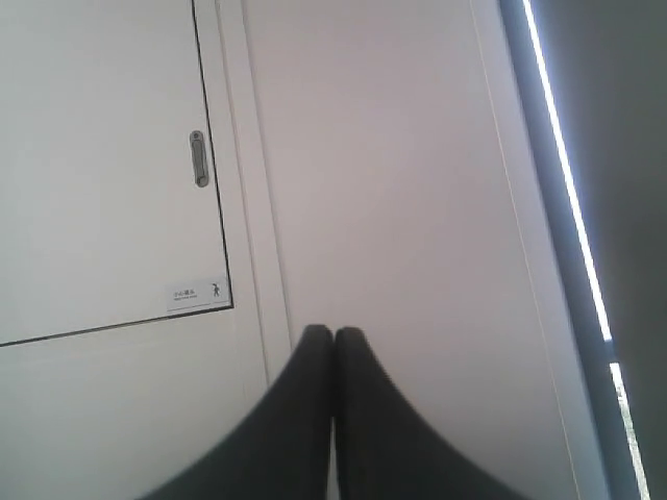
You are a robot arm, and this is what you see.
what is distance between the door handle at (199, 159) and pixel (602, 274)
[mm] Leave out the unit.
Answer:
878
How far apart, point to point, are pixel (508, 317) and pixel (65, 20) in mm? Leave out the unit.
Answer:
1207
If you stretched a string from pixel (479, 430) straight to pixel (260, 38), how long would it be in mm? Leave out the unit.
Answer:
993
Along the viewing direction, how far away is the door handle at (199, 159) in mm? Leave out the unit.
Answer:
1159
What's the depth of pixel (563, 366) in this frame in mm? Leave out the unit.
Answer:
1091
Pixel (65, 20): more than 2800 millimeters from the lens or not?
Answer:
no
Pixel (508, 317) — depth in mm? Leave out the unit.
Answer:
1106
